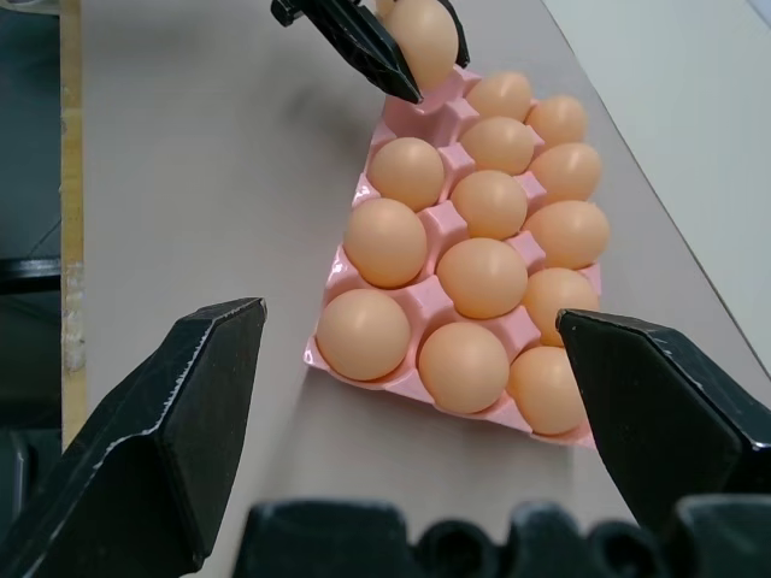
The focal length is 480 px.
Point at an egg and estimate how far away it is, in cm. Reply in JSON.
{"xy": [461, 361], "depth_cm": 19.7}
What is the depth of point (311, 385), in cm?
21.5
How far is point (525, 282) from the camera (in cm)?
22.4
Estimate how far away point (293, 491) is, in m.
0.191
